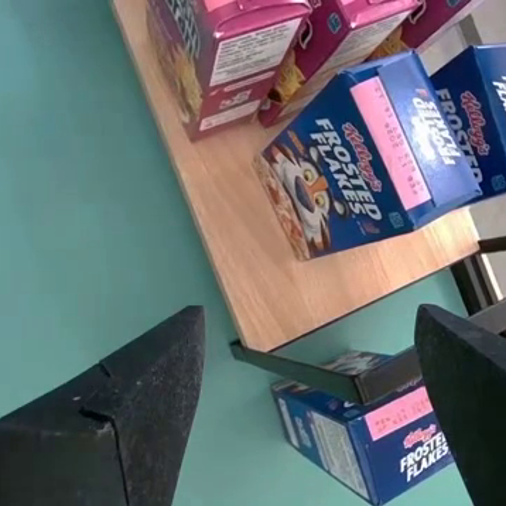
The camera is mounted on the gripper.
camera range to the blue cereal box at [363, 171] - 20.4 centimetres
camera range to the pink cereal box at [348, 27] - 19.7 centimetres
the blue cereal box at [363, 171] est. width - 7.2 centimetres
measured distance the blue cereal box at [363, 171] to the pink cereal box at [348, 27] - 6.2 centimetres
